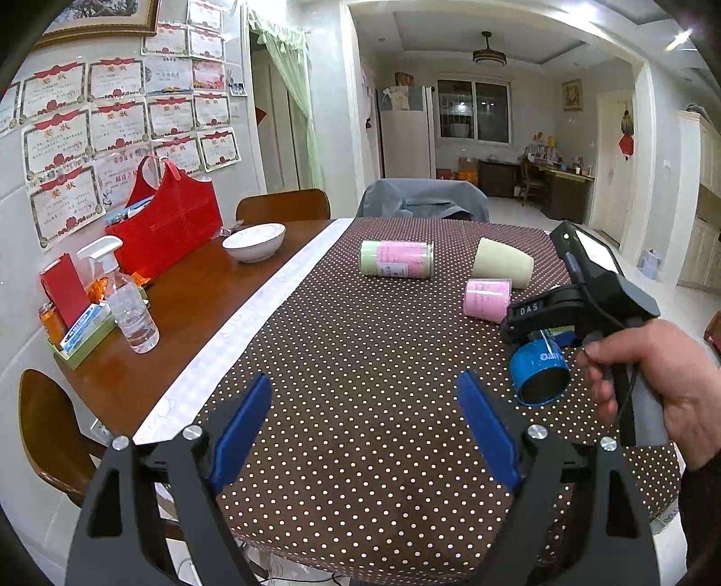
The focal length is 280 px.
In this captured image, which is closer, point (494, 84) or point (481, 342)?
point (481, 342)

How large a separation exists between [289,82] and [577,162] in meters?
4.093

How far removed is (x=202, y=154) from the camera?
977mm

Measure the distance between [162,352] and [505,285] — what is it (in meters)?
0.554

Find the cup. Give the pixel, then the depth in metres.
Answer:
(539, 372), 0.230 metres

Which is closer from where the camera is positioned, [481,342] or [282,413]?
[282,413]

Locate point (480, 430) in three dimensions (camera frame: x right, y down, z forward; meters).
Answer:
(0.044, 0.047, 0.089)

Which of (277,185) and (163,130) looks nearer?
(163,130)

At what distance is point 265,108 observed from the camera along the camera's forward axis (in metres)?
1.853

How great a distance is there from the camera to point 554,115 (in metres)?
3.178

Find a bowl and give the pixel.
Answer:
(255, 237)

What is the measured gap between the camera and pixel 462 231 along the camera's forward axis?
0.715 m

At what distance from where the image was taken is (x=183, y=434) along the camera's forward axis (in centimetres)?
6.9

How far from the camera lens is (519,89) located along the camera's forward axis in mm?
3187

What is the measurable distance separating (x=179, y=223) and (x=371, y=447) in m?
0.860

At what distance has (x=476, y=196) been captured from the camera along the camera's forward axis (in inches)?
37.16

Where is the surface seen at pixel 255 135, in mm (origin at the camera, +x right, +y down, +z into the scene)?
(-632, -984, 1325)

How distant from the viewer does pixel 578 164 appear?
284.2cm

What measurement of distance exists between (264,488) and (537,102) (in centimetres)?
571.5
